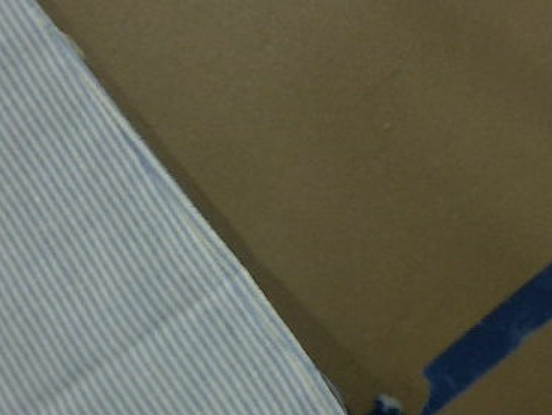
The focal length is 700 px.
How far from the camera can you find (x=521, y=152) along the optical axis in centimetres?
16.6

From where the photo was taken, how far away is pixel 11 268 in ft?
0.619

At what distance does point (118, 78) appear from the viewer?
0.191m

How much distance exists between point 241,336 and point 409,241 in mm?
48

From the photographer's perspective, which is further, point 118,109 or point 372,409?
point 118,109

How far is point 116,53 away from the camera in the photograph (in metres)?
0.192

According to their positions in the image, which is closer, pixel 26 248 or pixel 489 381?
pixel 489 381

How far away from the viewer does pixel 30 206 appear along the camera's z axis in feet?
0.623

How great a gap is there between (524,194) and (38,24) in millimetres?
138

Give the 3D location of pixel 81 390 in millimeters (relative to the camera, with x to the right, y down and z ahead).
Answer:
(-49, 46, 180)

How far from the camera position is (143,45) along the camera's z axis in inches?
7.51

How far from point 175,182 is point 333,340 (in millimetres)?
58

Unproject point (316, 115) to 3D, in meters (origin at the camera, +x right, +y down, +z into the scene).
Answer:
(0.010, -0.024, 0.178)

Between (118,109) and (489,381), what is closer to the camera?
(489,381)

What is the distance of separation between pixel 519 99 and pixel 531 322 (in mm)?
54

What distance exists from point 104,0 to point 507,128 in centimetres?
11.3

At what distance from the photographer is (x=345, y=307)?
17.1cm

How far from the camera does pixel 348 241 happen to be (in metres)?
0.173

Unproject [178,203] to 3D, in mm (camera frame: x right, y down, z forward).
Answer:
(-25, -1, 182)

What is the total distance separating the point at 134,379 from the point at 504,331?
9.2 centimetres

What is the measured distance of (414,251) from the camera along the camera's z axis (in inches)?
6.65
